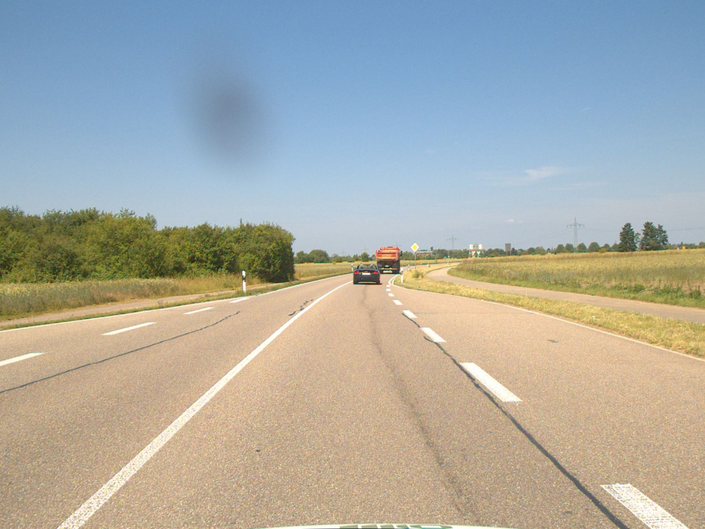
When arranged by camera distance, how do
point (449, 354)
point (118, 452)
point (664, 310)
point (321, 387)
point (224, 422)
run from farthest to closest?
1. point (664, 310)
2. point (449, 354)
3. point (321, 387)
4. point (224, 422)
5. point (118, 452)

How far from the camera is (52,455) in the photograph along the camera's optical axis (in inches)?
224

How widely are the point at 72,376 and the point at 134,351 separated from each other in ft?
8.60

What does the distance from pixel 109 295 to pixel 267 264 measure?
32866 mm

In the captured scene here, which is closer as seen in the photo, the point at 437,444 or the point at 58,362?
the point at 437,444

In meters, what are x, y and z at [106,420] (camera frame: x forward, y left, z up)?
(6.91, 2.38, -1.44)

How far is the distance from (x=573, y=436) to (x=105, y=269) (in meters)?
53.4

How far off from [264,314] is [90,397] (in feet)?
40.4

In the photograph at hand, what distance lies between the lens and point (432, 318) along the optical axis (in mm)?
19328

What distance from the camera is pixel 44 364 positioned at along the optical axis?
10.5m

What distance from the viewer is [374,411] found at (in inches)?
289

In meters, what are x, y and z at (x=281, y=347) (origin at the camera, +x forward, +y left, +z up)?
(12.61, 1.25, -1.40)

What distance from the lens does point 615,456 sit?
568 centimetres

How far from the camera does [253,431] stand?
255 inches

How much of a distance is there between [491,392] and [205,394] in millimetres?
3362

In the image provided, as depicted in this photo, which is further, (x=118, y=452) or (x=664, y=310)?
(x=664, y=310)

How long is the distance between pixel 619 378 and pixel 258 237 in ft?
208

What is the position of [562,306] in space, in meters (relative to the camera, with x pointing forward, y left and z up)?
(24.77, -7.31, -1.39)

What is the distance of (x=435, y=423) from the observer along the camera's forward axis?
268 inches

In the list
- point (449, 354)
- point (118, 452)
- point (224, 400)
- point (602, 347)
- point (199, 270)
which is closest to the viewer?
point (118, 452)

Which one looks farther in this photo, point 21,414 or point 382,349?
point 382,349

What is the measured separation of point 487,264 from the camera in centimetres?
6692

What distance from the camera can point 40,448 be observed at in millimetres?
5834
